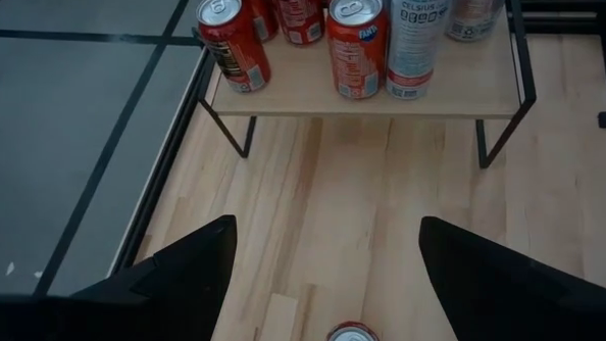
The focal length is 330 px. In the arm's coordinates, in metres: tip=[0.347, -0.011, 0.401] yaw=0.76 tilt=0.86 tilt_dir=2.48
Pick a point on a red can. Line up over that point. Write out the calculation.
Red can: pixel (352, 340)
Where the gripper would land: (357, 328)
Gap right in the picture ~ -0.004 m
Gap up in the picture ~ -0.021 m
Picture right, in the arm's axes = (cos(yaw), sin(yaw)) = (cos(0.76), sin(0.76)) = (0.725, 0.689)
Picture up, in the arm's axes = (-sin(yaw), cos(yaw)) = (-0.689, 0.725)
Move = gap right * picture right + gap up * picture up = -0.004 * (0.725, 0.689) + (-0.021) * (-0.689, 0.725) = (0.012, -0.018) m
Goal = tip + move = (0.347, -0.011) + (0.012, -0.018) = (0.359, -0.029) m
Distance to move = sqrt(0.012**2 + (-0.018)**2) = 0.022 m
Lined up already (within 0.02 m)? 0.022 >= 0.02, so no
